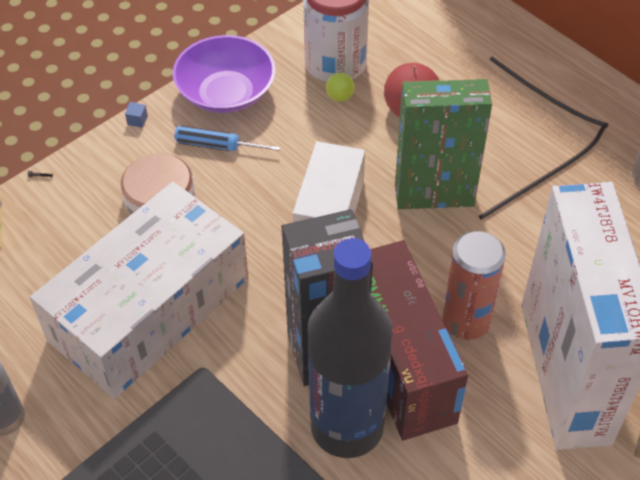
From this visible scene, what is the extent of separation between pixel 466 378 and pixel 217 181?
0.43 meters

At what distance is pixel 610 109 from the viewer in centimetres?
137.7

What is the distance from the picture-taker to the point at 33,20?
2373 millimetres

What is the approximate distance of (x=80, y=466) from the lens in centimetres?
107.4

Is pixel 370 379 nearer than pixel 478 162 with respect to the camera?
Yes

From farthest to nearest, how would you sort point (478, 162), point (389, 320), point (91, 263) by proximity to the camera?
point (478, 162)
point (91, 263)
point (389, 320)

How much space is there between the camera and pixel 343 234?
101.0cm

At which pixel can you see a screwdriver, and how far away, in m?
(211, 139), 1.325 m

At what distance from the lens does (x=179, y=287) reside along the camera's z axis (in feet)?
3.65

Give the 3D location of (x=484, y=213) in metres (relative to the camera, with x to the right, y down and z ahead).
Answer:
(0.194, -0.031, 1.270)

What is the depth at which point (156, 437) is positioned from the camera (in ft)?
3.58

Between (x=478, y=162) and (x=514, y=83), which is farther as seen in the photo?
(x=514, y=83)

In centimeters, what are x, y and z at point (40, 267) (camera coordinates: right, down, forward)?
(-32.0, 3.1, 123.4)

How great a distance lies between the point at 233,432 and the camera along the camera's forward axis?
109.5 cm

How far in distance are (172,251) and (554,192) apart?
0.40 metres

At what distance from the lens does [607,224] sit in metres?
1.00

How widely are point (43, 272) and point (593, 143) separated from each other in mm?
680

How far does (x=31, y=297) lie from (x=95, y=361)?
0.10 metres
